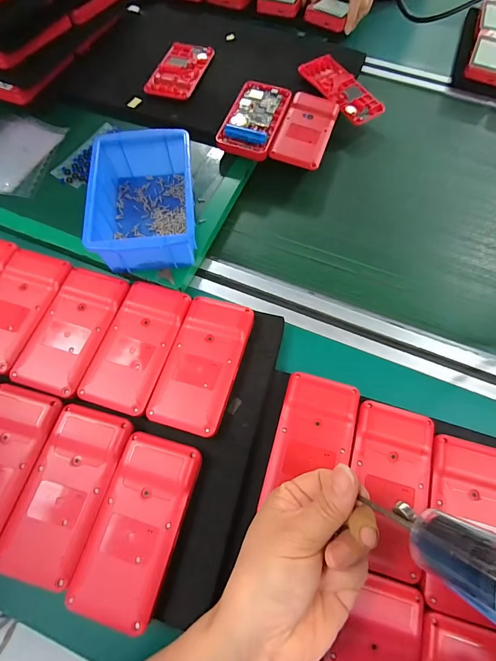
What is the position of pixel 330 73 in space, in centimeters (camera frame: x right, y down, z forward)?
(11.4, -35.6, 46.4)

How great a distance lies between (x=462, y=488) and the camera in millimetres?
266

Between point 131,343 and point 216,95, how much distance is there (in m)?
0.348

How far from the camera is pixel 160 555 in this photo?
25.0 centimetres

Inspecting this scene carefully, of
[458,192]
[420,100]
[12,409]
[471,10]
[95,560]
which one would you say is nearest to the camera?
[95,560]

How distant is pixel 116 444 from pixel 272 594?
0.160 metres

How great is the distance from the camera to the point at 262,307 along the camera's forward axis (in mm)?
350

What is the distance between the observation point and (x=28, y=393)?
297 millimetres

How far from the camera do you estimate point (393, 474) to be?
10.61 inches

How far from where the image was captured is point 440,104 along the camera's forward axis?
19.57 inches

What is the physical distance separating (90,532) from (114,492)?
3.0 centimetres

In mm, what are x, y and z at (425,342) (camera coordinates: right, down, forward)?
(181, 12, 343)

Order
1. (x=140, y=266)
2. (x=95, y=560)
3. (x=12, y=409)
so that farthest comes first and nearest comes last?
(x=140, y=266), (x=12, y=409), (x=95, y=560)

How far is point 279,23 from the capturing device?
0.538m

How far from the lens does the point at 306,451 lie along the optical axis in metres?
0.276

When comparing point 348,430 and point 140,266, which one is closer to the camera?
point 348,430

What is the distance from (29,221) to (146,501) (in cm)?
32.3

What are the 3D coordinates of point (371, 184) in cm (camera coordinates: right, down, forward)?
(16.5, -19.4, 44.6)

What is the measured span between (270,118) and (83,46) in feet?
0.997

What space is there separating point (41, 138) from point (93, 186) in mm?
183

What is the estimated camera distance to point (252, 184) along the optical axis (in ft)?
1.397

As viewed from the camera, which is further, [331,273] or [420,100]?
[420,100]

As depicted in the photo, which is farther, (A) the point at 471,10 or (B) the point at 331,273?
(A) the point at 471,10
